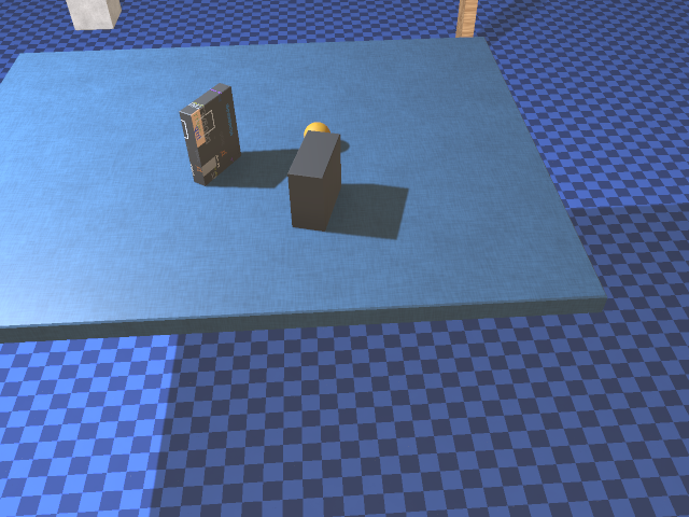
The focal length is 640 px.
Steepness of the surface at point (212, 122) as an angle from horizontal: 90°
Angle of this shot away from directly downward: 46°
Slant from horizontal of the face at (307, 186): 90°
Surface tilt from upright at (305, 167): 90°
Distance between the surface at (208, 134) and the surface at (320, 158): 7 inches
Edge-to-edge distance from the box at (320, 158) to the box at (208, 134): 5 inches
